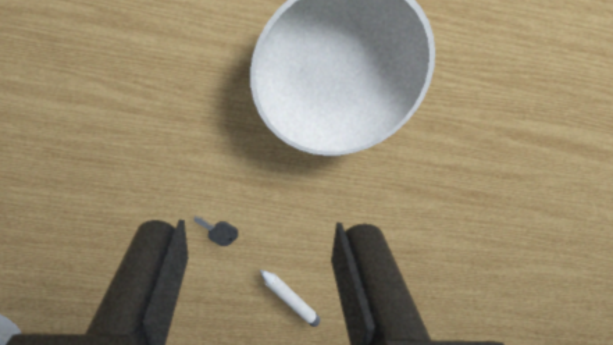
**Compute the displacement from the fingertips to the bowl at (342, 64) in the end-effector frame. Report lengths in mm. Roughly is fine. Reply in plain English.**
51 mm to the right, 24 mm up and 133 mm forward in the gripper frame.

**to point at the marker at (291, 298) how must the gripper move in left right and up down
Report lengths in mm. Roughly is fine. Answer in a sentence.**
Correction is 27 mm to the right and 198 mm down.

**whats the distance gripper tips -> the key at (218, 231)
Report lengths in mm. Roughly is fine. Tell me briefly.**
Something like 184 mm.

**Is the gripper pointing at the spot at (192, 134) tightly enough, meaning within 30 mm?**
No

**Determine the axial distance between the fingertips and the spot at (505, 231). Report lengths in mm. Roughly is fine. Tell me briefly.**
Estimated 151 mm.

